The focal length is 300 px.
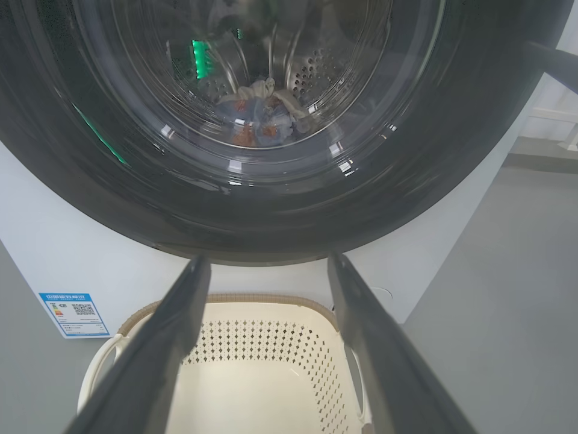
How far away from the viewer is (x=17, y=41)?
0.630ft

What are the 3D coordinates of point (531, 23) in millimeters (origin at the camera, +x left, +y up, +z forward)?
(-185, 148, 217)

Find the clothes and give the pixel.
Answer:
[257, 118]

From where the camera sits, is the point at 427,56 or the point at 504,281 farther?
the point at 504,281

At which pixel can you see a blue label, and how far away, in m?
[73,314], 0.400 m

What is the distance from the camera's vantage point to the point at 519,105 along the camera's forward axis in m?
0.251

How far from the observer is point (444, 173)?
11.39 inches

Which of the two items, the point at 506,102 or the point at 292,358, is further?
the point at 292,358

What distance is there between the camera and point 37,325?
0.459m

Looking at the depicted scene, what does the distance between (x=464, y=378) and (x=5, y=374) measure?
2.314ft

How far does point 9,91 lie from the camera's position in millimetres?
198

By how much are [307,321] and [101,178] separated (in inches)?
12.13

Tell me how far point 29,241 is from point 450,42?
469 mm

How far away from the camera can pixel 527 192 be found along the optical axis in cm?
111.3

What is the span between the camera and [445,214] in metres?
0.383

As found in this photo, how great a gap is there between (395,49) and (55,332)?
2.035 ft

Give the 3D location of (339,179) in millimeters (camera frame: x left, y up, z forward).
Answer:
(-53, 39, 312)

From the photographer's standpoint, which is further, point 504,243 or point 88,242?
point 504,243

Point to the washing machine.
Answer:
(43, 242)

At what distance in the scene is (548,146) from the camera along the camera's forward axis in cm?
140.3
